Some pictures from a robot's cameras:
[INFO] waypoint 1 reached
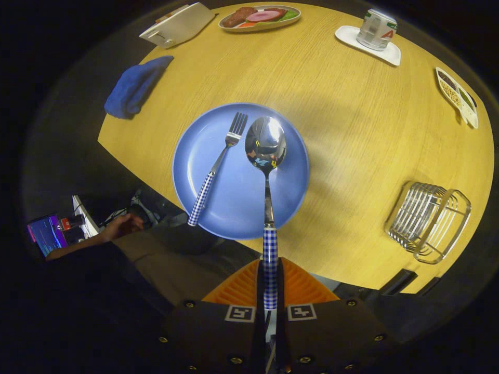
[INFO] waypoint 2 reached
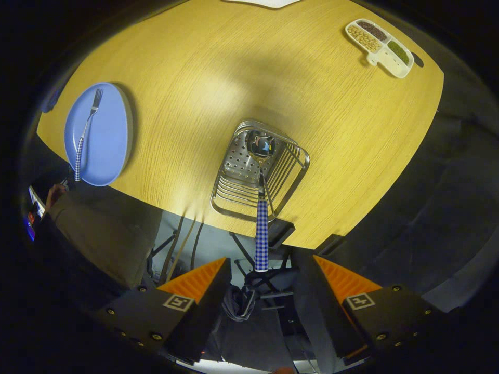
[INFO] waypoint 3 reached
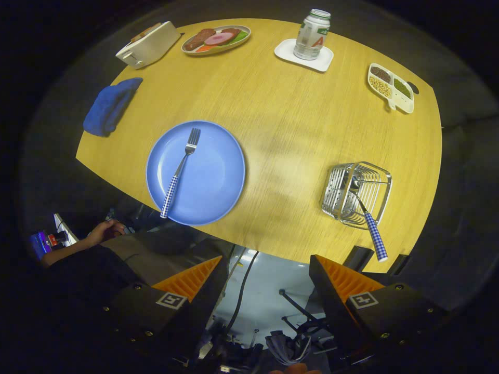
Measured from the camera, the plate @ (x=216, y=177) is 31.1 cm away.
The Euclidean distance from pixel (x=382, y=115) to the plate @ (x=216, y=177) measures 39.9 cm.
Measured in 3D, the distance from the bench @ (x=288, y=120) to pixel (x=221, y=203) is 21.6 cm.
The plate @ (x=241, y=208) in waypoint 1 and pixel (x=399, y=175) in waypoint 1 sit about 25.0 cm from each other.
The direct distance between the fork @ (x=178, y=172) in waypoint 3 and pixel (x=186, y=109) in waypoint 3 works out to 15.7 cm.
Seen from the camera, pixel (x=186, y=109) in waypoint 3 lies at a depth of 31.4 cm.
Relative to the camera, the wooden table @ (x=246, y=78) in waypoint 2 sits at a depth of 18.8 cm.
